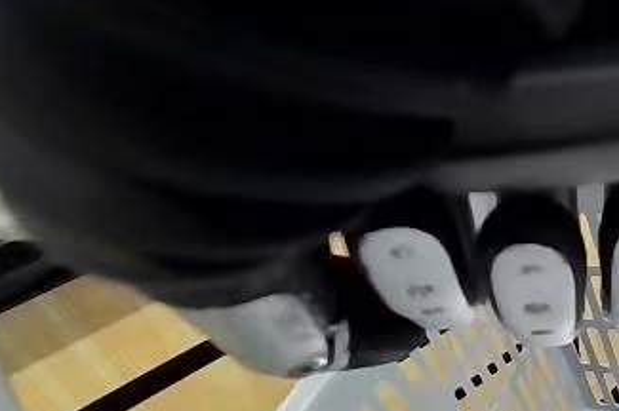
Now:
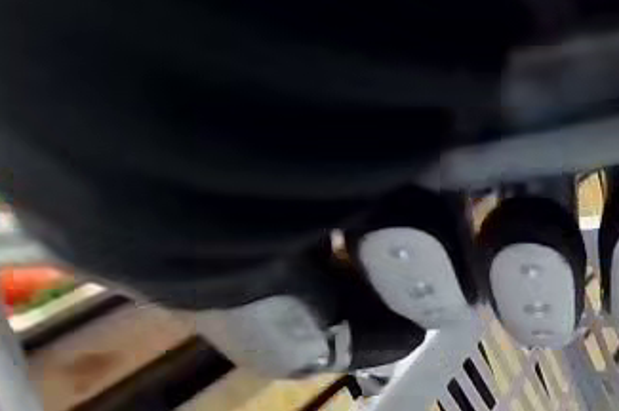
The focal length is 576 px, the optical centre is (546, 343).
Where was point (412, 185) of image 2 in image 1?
on the gripper
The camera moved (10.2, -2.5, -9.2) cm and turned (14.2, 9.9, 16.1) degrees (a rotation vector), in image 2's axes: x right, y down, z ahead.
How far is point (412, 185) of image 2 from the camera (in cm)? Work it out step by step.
Match in image 1: it moves with the camera, so can't triangulate
Estimated depth: about 7.2 cm
